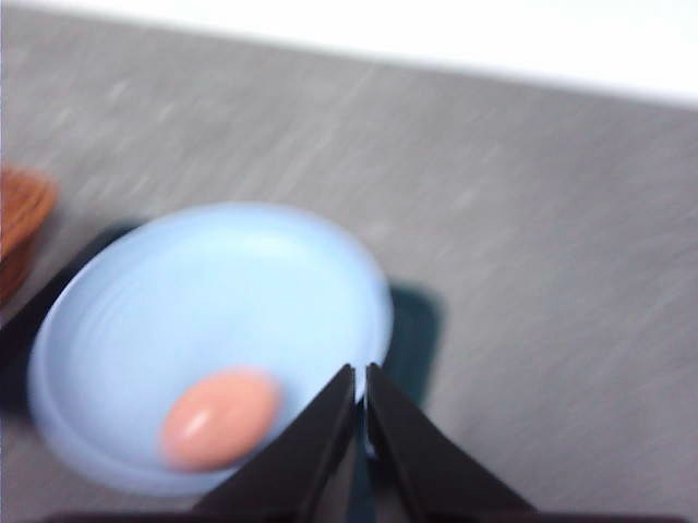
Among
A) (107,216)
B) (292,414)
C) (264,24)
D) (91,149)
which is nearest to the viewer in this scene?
(292,414)

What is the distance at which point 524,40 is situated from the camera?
613 mm

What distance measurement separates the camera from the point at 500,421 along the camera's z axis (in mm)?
296

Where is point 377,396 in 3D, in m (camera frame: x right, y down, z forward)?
(0.004, 0.028, 0.103)

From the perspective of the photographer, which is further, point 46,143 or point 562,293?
point 46,143

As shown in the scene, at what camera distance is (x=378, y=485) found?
0.303 ft

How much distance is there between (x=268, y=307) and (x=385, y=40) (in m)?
0.465

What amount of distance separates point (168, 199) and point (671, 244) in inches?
17.28

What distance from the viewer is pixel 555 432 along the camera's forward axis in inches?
11.50

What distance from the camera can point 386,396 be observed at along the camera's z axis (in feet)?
0.339

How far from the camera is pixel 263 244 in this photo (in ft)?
1.211

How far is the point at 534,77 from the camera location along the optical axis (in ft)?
2.099

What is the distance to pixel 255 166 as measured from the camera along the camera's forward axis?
486 mm

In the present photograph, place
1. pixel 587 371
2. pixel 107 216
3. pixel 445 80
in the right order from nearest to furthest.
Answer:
pixel 587 371 → pixel 107 216 → pixel 445 80

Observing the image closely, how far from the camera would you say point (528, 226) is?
43.4cm

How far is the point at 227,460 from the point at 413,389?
0.117 metres

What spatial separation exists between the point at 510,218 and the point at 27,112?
1.721 feet

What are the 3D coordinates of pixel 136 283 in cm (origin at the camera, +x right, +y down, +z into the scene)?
(-15.1, 1.6, 33.7)

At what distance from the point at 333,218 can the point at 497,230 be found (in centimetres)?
14.4

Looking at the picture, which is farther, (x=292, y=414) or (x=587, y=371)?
(x=587, y=371)

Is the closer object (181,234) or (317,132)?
(181,234)

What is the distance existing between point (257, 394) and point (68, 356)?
0.401 feet

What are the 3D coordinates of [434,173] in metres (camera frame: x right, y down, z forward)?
(0.076, -0.086, 0.491)
